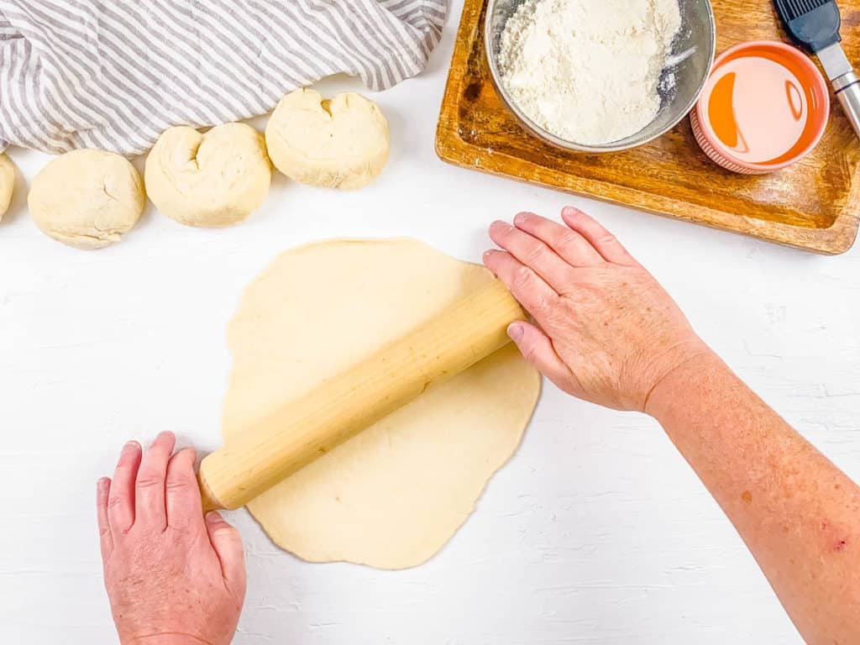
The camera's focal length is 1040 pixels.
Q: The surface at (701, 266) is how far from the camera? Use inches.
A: 35.1 inches
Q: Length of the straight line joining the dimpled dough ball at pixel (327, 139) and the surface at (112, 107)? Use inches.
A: 7.2 inches
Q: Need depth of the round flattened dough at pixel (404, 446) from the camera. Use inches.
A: 33.6 inches
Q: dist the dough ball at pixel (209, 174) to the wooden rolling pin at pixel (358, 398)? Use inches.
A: 8.6 inches
